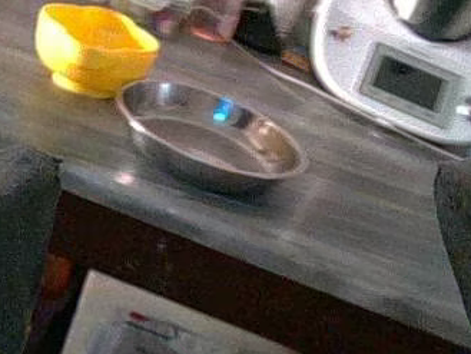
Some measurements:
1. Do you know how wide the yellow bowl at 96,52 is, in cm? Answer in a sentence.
A grasp on the yellow bowl at 96,52 requires a jaw opening of about 9.9 cm.
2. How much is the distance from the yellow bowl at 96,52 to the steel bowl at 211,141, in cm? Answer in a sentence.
As the crow flies, the yellow bowl at 96,52 to the steel bowl at 211,141 is 11.7 cm.
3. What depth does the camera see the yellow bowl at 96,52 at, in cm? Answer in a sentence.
The camera sees the yellow bowl at 96,52 at a depth of 44.7 cm.
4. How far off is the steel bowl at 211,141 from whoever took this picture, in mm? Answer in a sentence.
Looking through the camera, the steel bowl at 211,141 is about 480 mm away.
